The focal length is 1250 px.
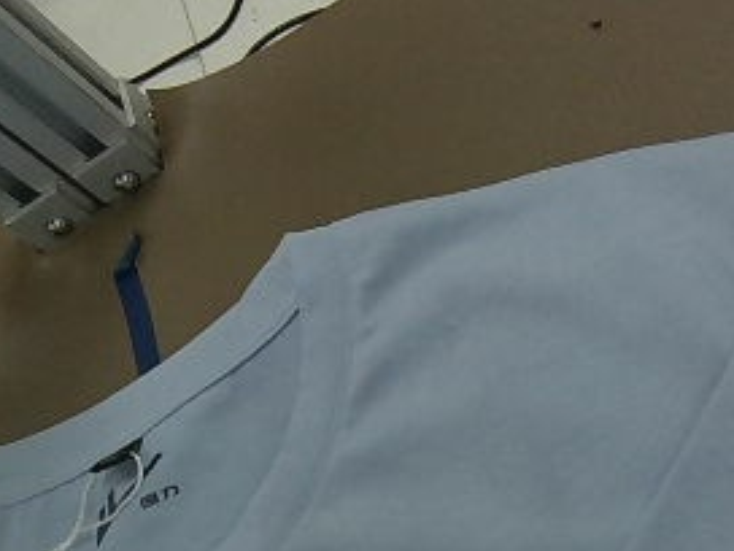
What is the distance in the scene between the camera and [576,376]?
0.35m

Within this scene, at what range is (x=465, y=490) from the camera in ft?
1.16

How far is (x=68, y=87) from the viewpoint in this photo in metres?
0.43

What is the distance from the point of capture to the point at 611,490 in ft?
1.09

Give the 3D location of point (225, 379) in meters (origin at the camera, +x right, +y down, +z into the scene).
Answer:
(-0.048, 0.035, 0.415)

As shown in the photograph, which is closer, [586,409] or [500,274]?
[586,409]

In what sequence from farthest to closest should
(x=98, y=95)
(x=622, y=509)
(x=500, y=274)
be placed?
(x=98, y=95)
(x=500, y=274)
(x=622, y=509)

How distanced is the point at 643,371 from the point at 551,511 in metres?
0.05

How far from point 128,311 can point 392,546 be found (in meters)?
0.15

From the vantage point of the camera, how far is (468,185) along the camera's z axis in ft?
1.32

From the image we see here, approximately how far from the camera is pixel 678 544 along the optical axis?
1.034ft

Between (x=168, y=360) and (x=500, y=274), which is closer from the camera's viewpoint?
(x=500, y=274)

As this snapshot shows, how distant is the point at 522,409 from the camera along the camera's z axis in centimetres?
35.6

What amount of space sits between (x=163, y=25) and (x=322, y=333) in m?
0.34

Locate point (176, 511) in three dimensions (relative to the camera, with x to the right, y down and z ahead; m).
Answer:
(-0.062, 0.077, 0.401)

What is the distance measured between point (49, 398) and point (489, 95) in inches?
7.53

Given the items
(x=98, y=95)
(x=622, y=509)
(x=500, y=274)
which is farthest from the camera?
(x=98, y=95)

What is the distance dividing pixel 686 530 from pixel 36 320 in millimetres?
265

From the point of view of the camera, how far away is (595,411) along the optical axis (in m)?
0.34

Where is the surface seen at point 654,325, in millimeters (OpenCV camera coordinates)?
(79, 14, 347)

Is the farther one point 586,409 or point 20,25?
point 20,25

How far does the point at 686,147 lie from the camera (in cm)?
36.7

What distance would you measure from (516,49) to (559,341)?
10.9 centimetres
